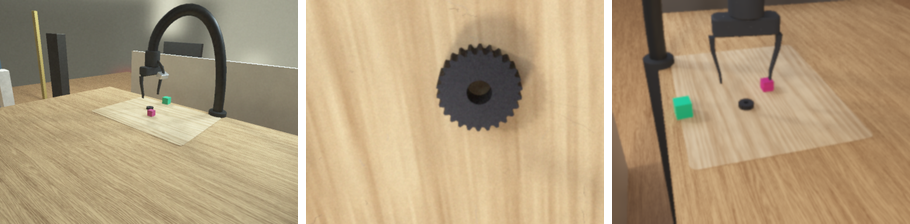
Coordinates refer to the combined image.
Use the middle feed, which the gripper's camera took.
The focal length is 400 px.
<question>Tell me if the surface at <516, 146> is nearer to the camera than 10 cm. Return a boolean.</question>
<answer>false</answer>
<question>Tell me if the gear located at <484, 103> is nearer to the camera than 10 cm. Return a boolean.</question>
<answer>false</answer>
<question>Tell me if the surface at <323, 173> is nearer to the camera than 10 cm. Return a boolean.</question>
<answer>false</answer>
<question>Tell me if the surface at <446, 187> is nearer to the camera than 10 cm. Return a boolean.</question>
<answer>false</answer>
<question>Tell me if the surface at <355, 170> is nearer to the camera than 10 cm. Return a boolean.</question>
<answer>false</answer>
